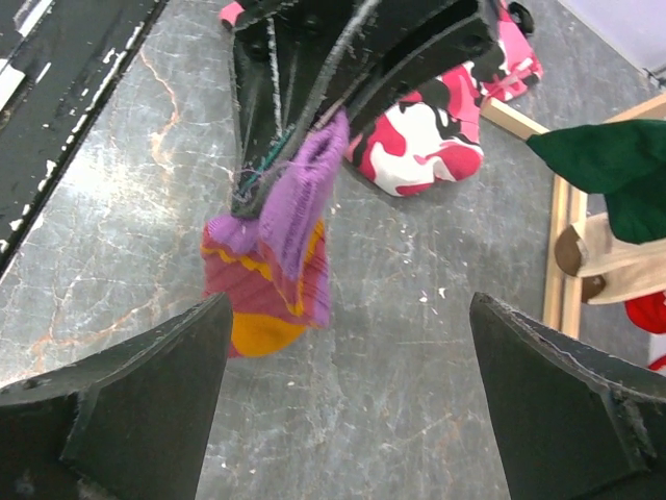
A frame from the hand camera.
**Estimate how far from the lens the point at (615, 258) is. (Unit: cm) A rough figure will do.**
44 centimetres

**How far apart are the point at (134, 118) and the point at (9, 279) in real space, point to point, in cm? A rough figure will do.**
15 centimetres

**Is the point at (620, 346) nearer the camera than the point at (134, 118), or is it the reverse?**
the point at (134, 118)

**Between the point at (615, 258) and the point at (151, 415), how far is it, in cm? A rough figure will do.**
47 centimetres

